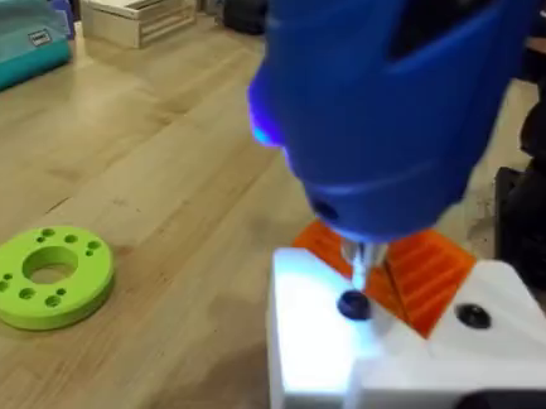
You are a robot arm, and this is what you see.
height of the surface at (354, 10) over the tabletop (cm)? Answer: approximately 26.5 centimetres
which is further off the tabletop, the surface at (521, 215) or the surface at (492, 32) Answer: the surface at (492, 32)
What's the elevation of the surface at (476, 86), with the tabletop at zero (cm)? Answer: approximately 25.6 centimetres
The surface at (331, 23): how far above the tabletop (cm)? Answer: approximately 26.3 centimetres
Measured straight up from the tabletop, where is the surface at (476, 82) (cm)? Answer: approximately 25.7 centimetres
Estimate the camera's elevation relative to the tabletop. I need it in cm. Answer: approximately 28.3 centimetres
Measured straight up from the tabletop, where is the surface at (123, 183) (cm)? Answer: approximately 0.0 centimetres
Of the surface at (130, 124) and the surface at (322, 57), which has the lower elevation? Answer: the surface at (130, 124)
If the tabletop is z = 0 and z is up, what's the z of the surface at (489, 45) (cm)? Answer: approximately 26.3 centimetres
